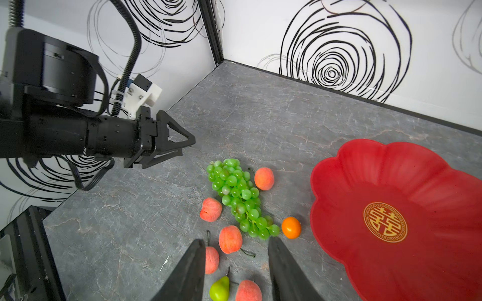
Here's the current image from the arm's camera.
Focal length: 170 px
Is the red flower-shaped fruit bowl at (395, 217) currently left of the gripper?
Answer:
No
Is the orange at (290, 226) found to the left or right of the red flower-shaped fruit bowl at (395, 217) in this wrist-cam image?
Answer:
left
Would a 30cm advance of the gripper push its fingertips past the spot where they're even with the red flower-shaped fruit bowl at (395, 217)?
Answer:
Yes
